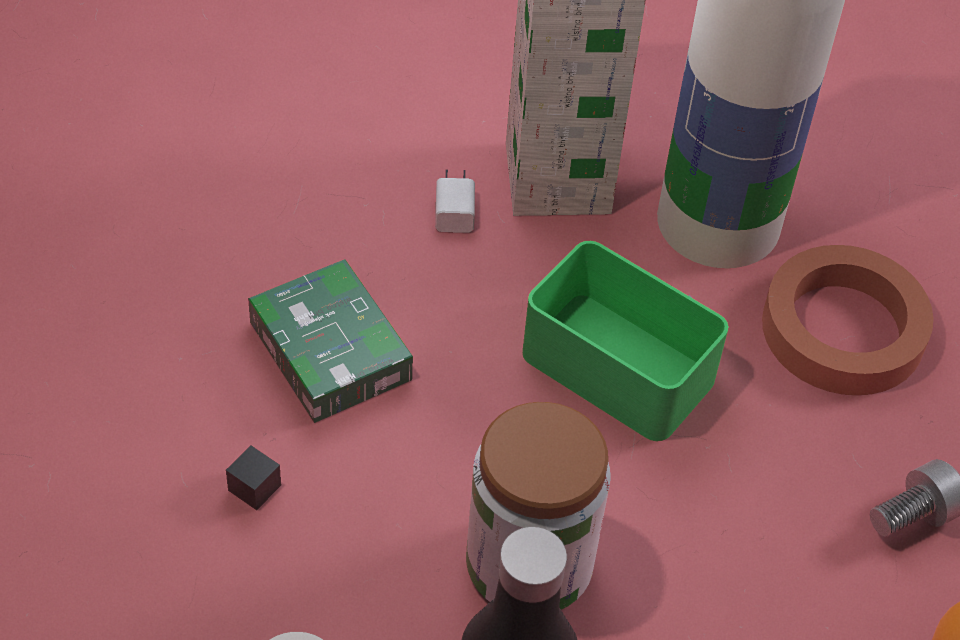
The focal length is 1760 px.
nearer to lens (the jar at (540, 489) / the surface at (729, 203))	jar at (540, 489)
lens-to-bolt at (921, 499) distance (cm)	108
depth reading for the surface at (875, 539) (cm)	109
